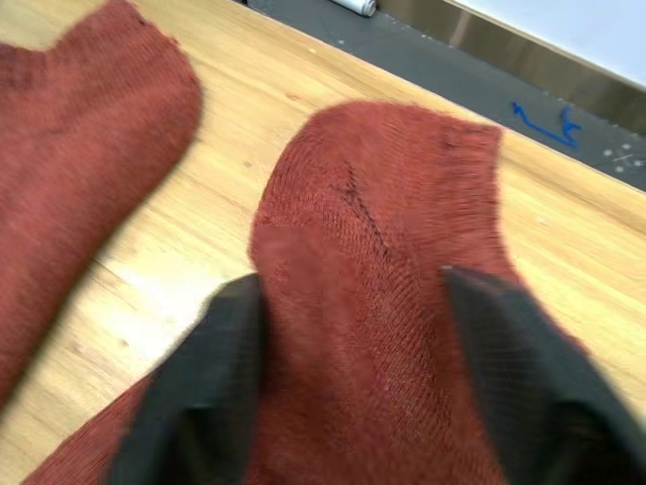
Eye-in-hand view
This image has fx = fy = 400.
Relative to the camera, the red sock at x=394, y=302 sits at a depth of four inches.
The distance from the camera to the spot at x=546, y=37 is thirty-four inches.
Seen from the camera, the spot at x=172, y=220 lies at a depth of five inches.
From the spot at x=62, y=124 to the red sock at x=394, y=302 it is four inches.
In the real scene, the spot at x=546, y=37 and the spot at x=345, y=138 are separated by thirty-eight inches, point to point.
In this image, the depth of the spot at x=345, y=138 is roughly five inches.
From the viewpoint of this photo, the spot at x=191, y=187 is five inches away.
